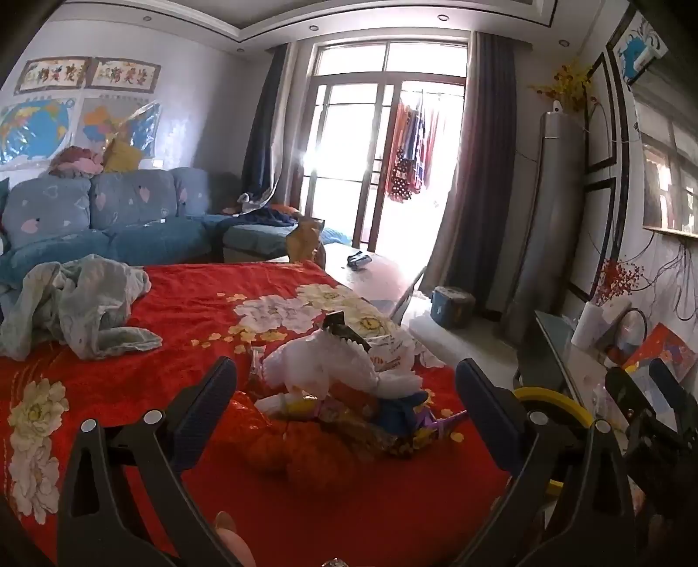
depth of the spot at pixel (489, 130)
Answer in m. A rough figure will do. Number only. 1.6
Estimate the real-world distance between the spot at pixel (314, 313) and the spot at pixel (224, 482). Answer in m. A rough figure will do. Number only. 0.4
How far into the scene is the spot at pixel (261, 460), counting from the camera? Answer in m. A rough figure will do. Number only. 0.2
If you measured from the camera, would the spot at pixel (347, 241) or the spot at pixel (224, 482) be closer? spot at pixel (224, 482)
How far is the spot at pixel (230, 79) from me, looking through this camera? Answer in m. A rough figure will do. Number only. 2.5
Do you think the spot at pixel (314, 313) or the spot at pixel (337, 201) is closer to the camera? spot at pixel (314, 313)
